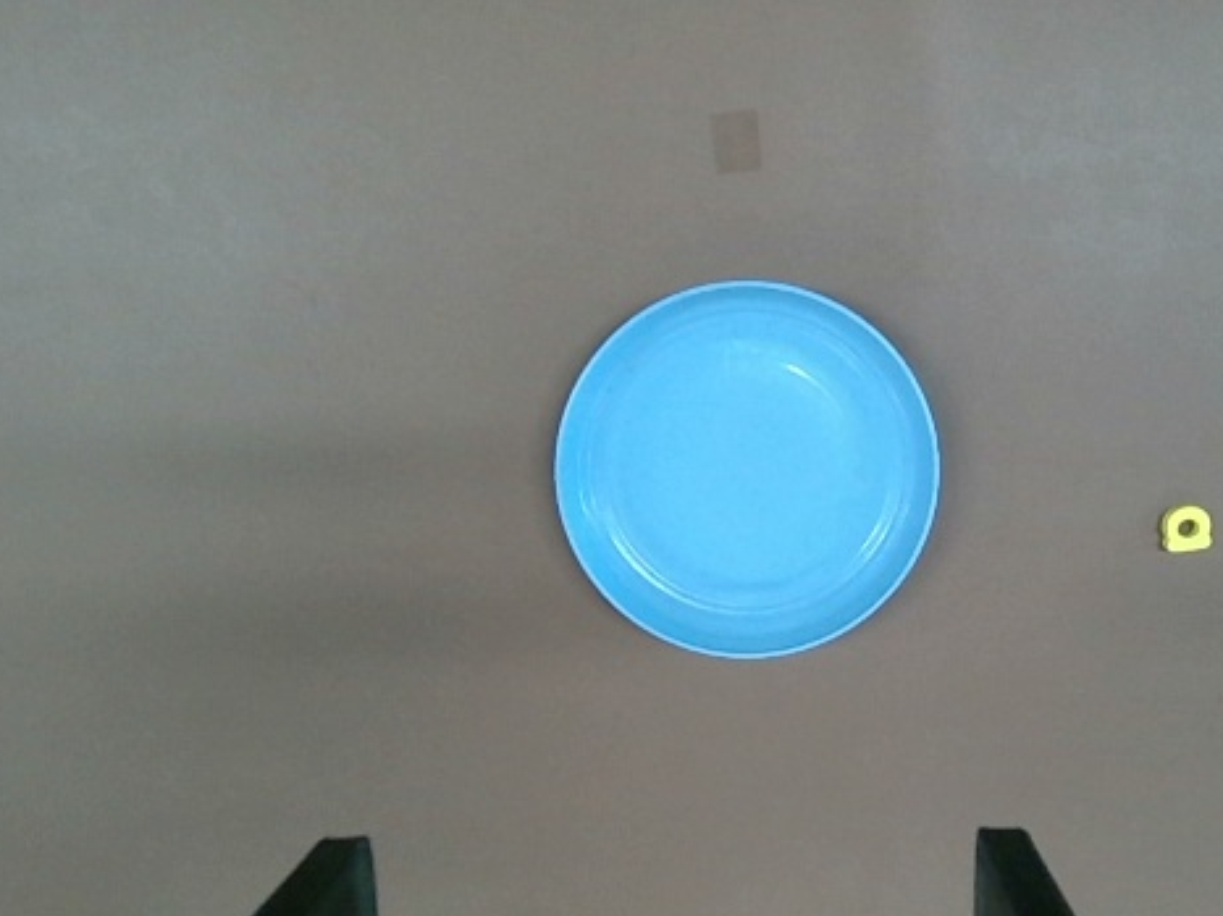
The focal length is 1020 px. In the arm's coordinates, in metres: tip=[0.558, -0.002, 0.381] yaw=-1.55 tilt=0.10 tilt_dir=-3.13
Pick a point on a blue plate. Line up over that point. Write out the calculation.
Blue plate: at (746, 442)
Where the gripper would land: (726, 452)
Error right in the image ≈ 0.010 m
Error up in the image ≈ 0.006 m
Image right, in the arm's axes = (cos(yaw), sin(yaw)) = (cos(-1.55), sin(-1.55)) = (0.021, -1.000)
Image up, in the arm's axes = (-sin(yaw), cos(yaw)) = (1.000, 0.021)
Move = error right · image right + error up · image up = 0.010 · (0.021, -1.000) + 0.006 · (1.000, 0.021) = (0.006, -0.010) m
Goal = tip + move = (0.558, -0.002) + (0.006, -0.010) = (0.564, -0.012) m
Length of the move = √(0.006² + (-0.010)²) = 0.012 m
Already lined up (within 0.02 m)? 0.012 < 0.02, so yes
